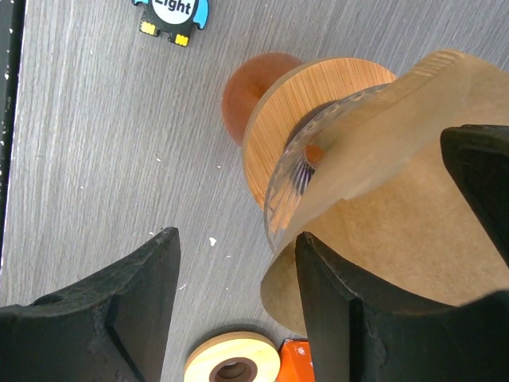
How far away from the fingertips is the brown paper coffee filter at column 385, row 208? No need to be exact. 0.07 metres.
